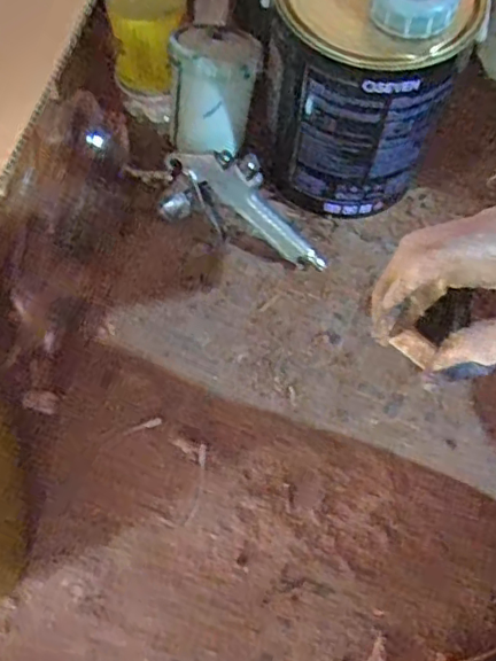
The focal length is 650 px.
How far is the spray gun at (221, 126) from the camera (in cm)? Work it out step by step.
Edge pixels: (216, 25), (289, 263)
Real size ≈ 24.3 cm
Size in the image = √((289 − 216)² + (263 − 25)²) = 249 px
Distance = focal length × real size ÷ size in the image = 650 × 24.3 ÷ 249 = 63.4 cm
